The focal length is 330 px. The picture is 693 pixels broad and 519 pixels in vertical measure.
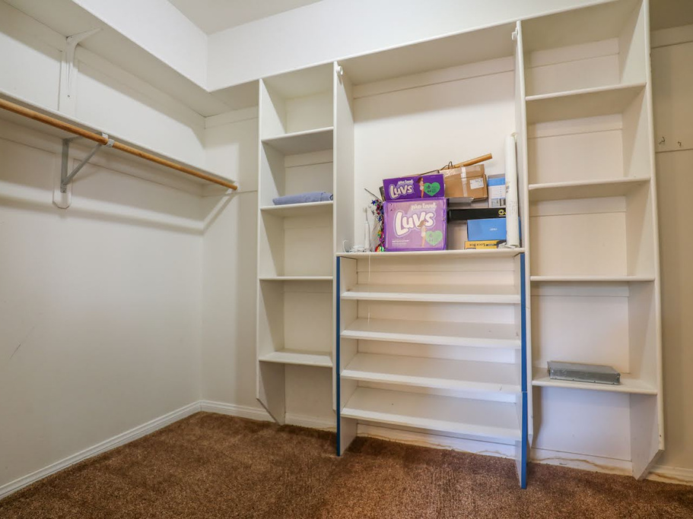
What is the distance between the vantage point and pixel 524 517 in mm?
1319

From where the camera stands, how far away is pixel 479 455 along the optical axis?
5.84ft

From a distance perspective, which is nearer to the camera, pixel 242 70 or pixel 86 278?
pixel 86 278

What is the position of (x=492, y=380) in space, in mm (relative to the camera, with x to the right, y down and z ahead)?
(704, 582, 1588)

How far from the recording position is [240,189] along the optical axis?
93.9 inches

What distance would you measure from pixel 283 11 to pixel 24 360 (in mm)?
2344

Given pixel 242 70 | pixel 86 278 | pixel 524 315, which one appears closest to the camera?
pixel 524 315

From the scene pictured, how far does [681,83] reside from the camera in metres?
1.60

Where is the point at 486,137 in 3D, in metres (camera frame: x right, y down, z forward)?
(0.78, -0.69, 1.85)

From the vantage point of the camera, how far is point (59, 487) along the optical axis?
4.94ft

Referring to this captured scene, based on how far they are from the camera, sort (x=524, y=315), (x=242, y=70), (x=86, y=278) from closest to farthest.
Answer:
1. (x=524, y=315)
2. (x=86, y=278)
3. (x=242, y=70)

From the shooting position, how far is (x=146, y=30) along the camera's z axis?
1816 mm

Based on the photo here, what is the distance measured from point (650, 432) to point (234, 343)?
2320 millimetres

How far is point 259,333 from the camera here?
1.97m

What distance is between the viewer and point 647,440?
1.45 meters

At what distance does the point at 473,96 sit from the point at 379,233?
3.10 feet

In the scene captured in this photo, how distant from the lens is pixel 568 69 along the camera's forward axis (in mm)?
1721

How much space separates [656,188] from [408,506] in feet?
5.74

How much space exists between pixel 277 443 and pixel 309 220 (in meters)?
1.38

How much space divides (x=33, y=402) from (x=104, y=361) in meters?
0.33

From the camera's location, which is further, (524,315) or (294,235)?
(294,235)

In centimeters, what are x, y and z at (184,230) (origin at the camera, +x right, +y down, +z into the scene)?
(-116, -21, 235)

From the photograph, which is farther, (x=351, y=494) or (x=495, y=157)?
(x=495, y=157)
